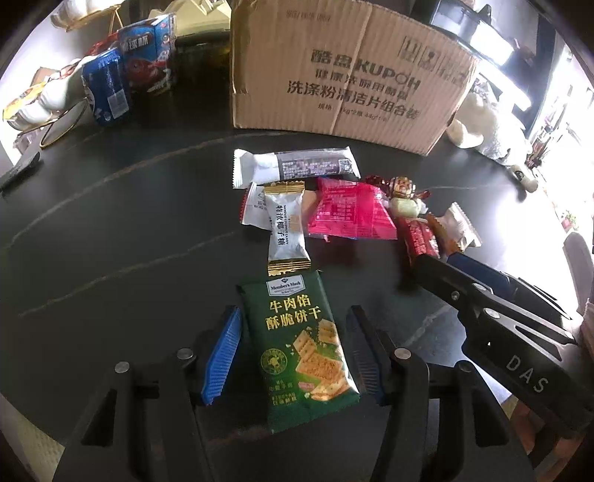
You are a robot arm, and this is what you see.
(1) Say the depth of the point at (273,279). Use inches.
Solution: Approximately 5.1 in
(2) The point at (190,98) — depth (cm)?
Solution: Approximately 23.7 cm
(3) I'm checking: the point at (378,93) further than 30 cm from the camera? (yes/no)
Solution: No
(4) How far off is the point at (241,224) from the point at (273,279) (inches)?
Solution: Approximately 1.6 in
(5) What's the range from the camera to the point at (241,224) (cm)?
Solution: Approximately 14.2 cm
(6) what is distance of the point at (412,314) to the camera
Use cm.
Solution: Approximately 14.0 cm
